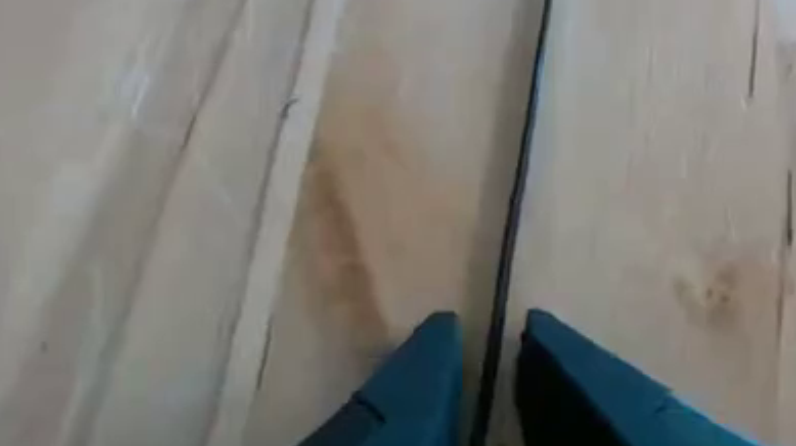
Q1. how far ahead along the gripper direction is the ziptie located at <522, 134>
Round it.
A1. 0.02 m

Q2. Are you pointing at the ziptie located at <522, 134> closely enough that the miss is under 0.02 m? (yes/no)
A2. no

